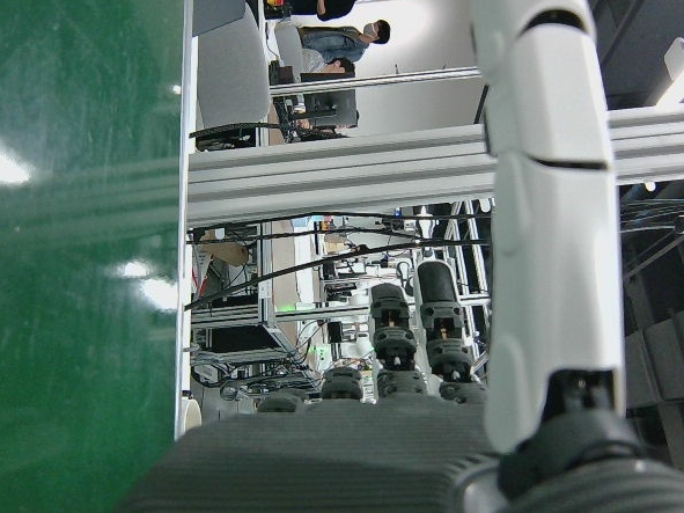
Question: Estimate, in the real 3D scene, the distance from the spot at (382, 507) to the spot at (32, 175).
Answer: 6.0 inches

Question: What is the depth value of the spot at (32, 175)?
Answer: 6.6 inches

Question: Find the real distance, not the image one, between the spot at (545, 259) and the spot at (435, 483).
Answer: 1.4 inches

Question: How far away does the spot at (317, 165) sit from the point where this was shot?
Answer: 17.9 inches

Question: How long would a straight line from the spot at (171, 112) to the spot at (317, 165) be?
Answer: 6.3 inches

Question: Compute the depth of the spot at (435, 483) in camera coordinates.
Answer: 3.0 inches

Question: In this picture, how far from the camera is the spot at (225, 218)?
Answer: 18.0 inches

